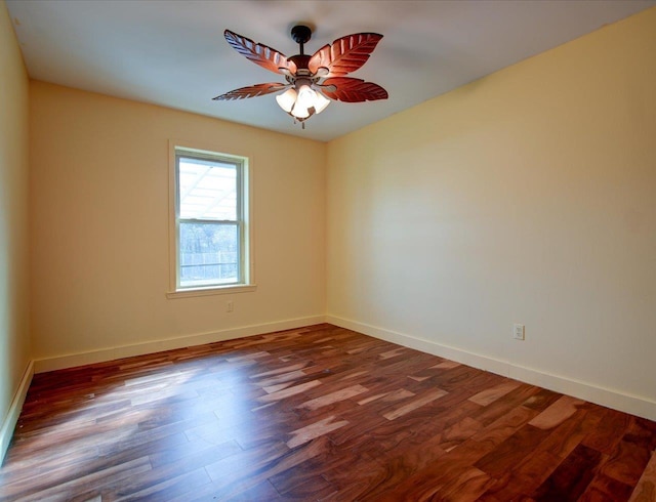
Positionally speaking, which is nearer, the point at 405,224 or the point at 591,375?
the point at 591,375

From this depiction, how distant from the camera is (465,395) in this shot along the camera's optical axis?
2.48m

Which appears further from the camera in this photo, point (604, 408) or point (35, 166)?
point (35, 166)

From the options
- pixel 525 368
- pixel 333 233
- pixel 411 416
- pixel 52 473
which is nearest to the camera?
pixel 52 473

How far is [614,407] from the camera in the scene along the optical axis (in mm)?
2240

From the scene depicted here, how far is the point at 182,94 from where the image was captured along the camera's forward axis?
10.6ft

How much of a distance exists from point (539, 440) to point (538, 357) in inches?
34.6

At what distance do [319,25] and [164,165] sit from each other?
2.18 m

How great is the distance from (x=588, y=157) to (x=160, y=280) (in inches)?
151

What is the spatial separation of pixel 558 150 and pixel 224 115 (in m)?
3.15

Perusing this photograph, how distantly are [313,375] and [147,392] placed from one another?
4.14 feet

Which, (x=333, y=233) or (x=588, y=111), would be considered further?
(x=333, y=233)

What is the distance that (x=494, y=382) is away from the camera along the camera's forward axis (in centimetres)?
271

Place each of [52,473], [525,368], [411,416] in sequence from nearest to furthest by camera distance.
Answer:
[52,473]
[411,416]
[525,368]

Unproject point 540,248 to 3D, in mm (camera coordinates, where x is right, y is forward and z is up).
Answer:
(1624, 2613, 20)

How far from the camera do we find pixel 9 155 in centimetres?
214

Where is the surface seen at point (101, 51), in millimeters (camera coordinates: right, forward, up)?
(-1651, 2500, 1456)

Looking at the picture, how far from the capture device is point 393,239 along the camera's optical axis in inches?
151

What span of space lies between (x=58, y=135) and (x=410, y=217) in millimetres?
3379

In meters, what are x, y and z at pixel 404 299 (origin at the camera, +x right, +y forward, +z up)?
(0.83, 3.71, -0.53)

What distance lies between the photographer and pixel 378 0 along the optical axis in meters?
1.99

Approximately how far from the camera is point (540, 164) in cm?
260

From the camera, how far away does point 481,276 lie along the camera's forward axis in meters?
3.01
